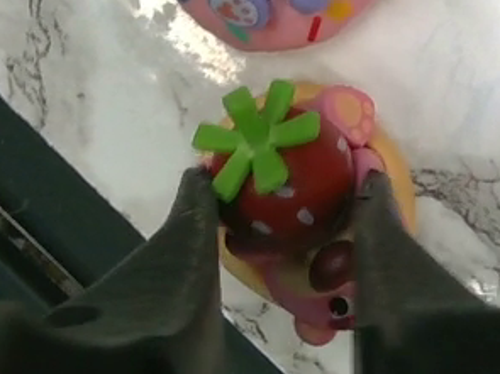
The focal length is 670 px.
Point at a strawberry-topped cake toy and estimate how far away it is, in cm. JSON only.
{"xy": [292, 156], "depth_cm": 13.3}
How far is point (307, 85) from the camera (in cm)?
16.4
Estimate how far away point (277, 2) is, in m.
0.156
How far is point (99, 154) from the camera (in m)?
0.191
